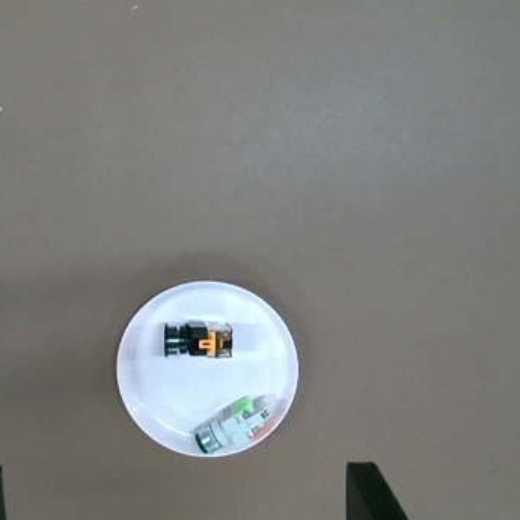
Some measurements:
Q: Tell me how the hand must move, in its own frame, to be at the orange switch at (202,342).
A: 0.5 cm right, 6.4 cm down, 39.6 cm forward.
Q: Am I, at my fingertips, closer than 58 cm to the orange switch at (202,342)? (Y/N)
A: Y.
